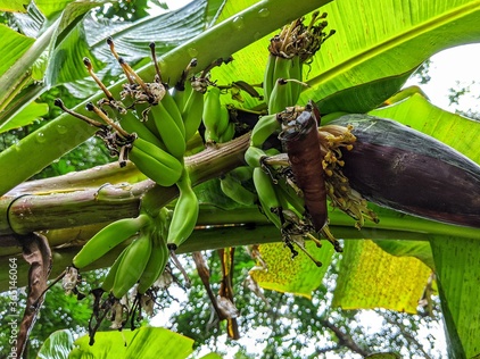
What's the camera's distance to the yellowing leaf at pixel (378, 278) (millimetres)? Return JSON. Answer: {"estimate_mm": 1566}
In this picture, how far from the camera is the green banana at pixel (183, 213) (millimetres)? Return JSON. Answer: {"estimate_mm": 978}
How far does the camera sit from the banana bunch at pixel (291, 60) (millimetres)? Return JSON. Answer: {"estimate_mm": 1038}
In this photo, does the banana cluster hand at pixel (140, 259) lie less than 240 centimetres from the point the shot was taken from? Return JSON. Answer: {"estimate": true}
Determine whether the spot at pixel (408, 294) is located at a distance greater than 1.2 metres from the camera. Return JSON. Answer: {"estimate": true}
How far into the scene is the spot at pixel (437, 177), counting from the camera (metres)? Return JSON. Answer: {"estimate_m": 0.923}
